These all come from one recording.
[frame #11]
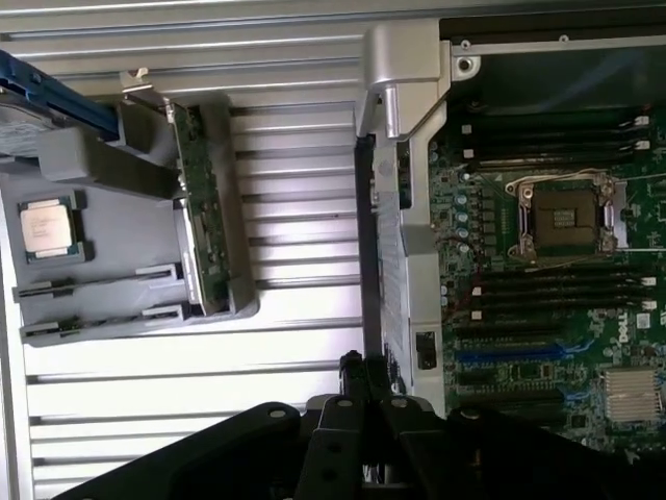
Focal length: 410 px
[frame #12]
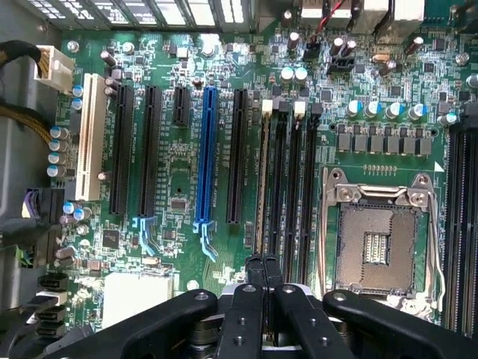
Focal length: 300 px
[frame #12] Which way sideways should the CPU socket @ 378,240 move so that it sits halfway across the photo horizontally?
Left.

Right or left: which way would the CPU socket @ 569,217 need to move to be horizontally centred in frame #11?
Left.

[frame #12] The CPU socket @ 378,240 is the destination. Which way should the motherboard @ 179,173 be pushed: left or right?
Right.

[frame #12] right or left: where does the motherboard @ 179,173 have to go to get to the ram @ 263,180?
Right.

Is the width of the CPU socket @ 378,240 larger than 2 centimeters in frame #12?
Yes.

